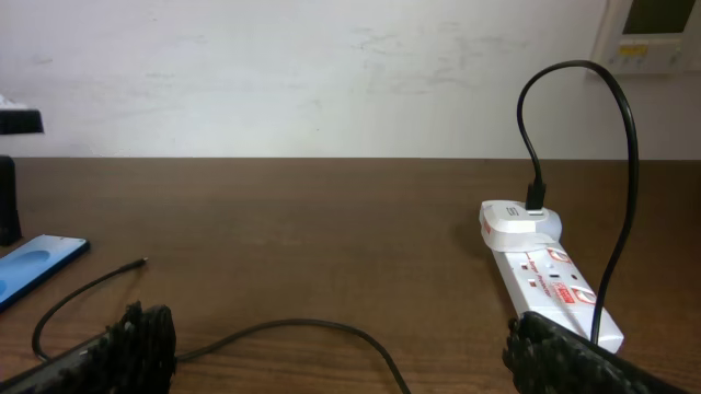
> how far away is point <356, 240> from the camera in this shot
I'd estimate 16.5 inches.
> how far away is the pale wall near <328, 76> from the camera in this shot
I'd estimate 22.3 inches.
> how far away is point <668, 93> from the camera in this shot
I'd estimate 21.3 inches.
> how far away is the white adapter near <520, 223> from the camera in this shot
I'd estimate 13.4 inches.
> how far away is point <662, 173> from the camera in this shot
I'd estimate 21.7 inches.
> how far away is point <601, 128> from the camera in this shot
I'd estimate 22.7 inches.
